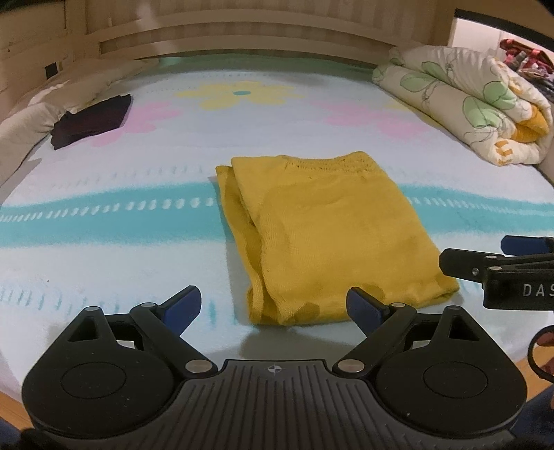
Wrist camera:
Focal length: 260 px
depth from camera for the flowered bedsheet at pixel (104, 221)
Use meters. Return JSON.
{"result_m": 0.262}
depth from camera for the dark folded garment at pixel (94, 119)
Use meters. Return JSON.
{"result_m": 0.479}
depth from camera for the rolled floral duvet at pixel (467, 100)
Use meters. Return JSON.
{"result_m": 0.481}
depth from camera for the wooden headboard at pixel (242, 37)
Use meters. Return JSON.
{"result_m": 0.948}
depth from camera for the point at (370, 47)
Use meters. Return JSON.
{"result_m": 0.993}
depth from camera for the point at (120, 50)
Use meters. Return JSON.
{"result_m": 0.858}
